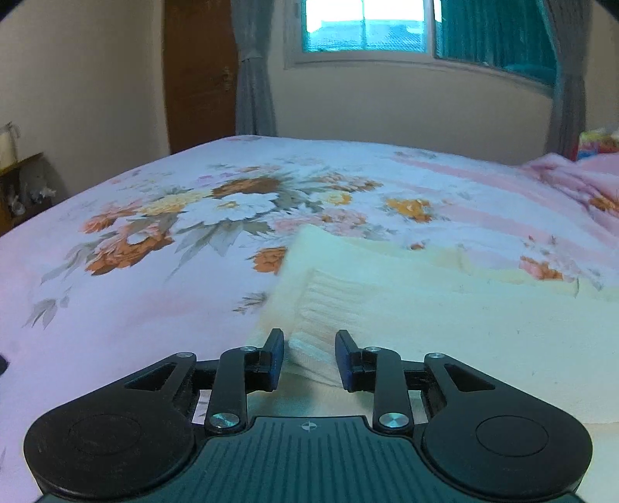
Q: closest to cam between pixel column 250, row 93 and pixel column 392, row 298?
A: Going with pixel column 392, row 298.
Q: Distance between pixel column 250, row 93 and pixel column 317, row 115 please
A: About 0.44 meters apart.
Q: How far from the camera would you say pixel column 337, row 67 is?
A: The camera is 1.35 meters from pixel column 337, row 67.
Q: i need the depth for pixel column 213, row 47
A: Approximately 1.51 meters.
